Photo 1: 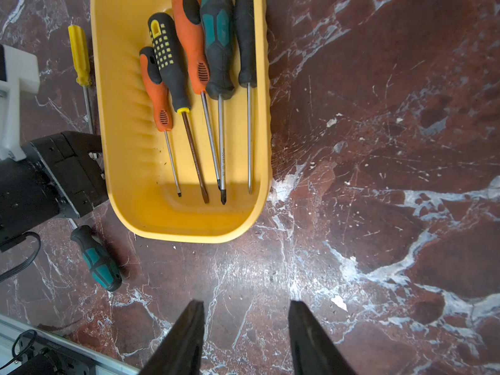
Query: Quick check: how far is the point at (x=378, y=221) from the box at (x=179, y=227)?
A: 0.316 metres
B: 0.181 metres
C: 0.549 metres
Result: B
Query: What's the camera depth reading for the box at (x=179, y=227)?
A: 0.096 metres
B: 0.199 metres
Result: B
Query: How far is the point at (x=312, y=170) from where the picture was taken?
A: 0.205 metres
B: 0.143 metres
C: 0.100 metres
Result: A
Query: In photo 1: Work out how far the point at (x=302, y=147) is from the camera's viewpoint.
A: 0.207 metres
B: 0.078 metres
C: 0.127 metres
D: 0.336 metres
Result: A
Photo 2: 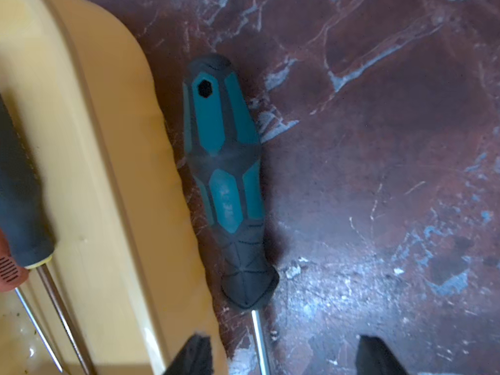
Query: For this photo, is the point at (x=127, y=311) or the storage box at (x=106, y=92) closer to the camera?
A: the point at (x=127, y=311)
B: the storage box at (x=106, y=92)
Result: B
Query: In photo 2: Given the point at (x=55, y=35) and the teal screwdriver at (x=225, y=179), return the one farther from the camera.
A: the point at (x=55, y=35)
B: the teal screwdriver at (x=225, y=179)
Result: B
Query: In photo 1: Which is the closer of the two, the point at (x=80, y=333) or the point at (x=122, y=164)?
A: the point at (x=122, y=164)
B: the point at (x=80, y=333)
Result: A
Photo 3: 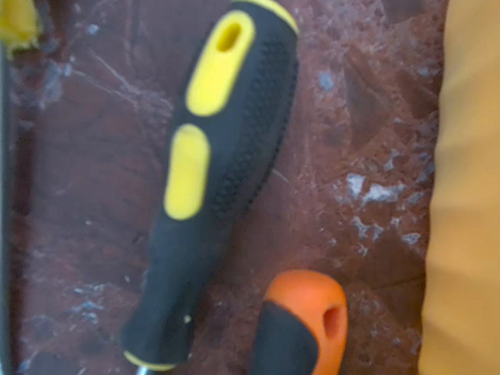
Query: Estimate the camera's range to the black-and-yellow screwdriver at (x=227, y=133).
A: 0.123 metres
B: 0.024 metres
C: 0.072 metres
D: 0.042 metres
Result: C
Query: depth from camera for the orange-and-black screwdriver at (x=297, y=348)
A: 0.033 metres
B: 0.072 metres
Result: B
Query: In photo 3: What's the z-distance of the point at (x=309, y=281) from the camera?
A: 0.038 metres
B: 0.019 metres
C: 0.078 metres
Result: C
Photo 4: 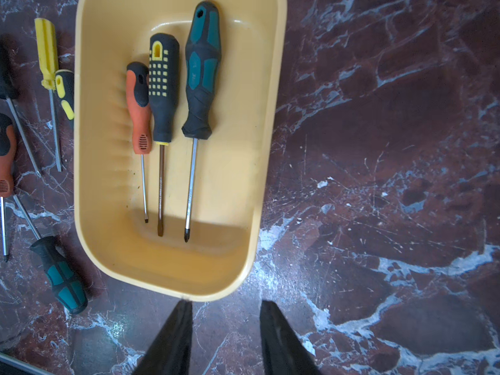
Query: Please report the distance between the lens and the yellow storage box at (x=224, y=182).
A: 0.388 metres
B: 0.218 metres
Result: B
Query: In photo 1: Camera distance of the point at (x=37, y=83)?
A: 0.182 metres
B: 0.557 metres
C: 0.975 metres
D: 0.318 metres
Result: A
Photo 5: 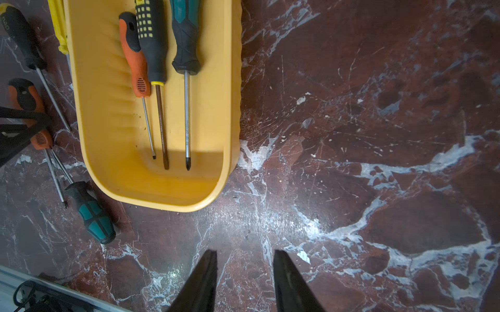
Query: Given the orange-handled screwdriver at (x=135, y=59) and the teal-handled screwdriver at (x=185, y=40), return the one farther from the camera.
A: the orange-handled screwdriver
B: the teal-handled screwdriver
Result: A
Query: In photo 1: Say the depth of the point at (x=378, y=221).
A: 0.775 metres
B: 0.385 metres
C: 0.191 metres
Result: C
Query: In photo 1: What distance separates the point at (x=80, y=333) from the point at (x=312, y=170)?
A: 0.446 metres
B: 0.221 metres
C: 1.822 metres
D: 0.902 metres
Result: A
